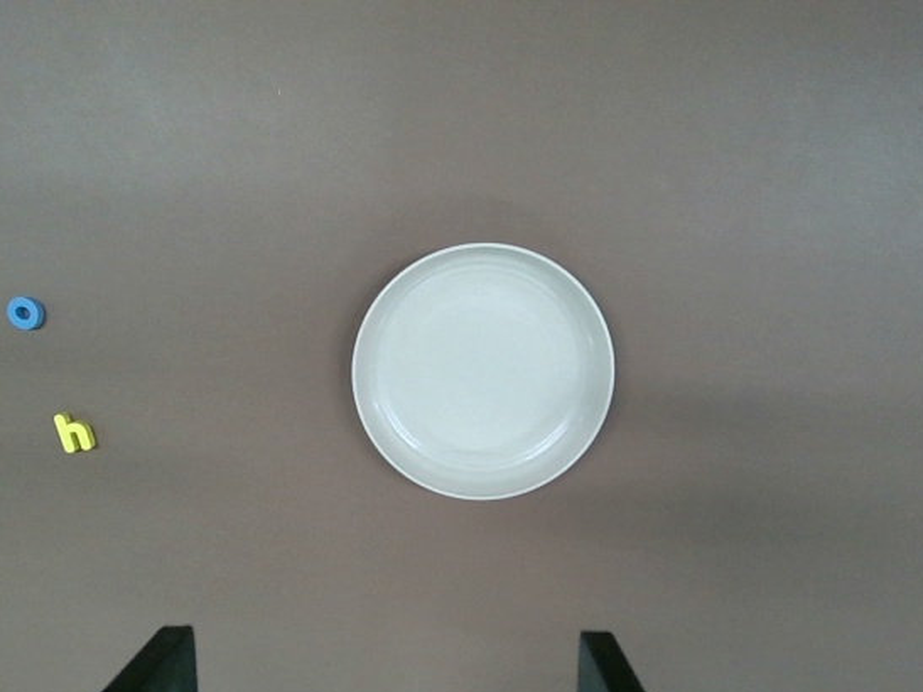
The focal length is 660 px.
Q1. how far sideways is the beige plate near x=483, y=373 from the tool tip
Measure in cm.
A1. right by 5.1

